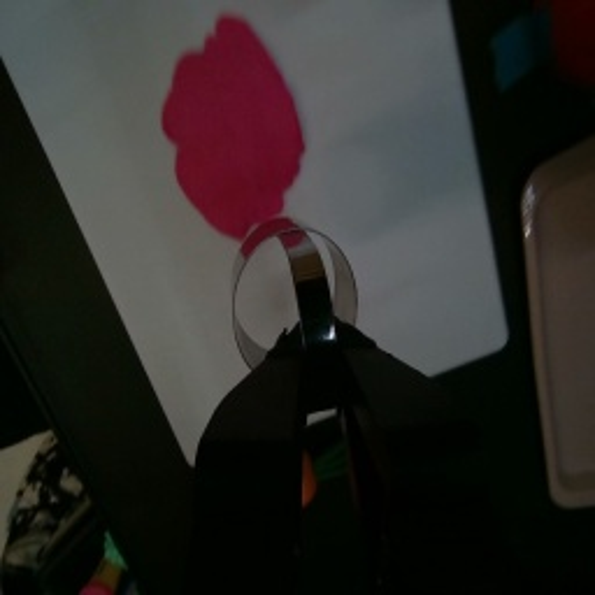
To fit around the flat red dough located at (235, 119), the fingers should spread 8 cm.
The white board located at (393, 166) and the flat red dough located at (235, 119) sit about 11 cm from each other.
